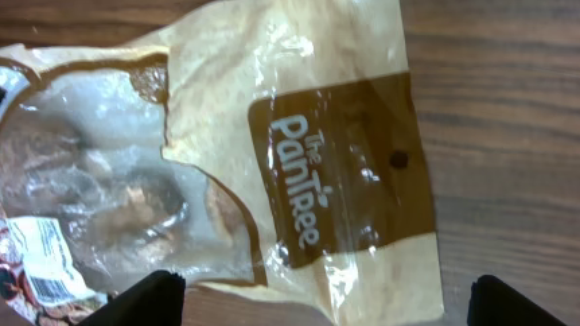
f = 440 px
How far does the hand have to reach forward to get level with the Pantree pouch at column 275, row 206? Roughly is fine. approximately 7 cm
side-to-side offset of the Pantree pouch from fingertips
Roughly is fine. 2 cm left
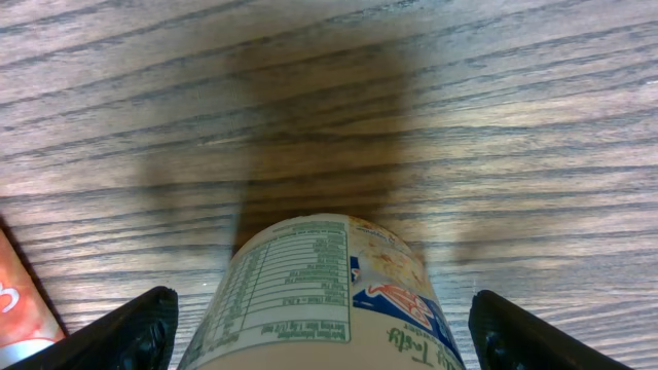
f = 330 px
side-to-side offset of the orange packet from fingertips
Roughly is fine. 10 cm left
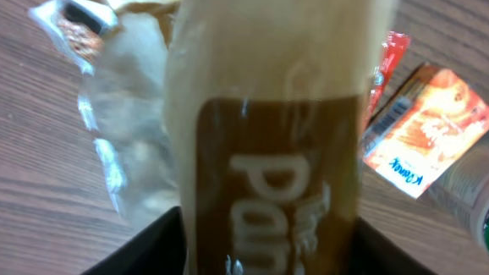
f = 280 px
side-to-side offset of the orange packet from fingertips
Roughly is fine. 10 cm right
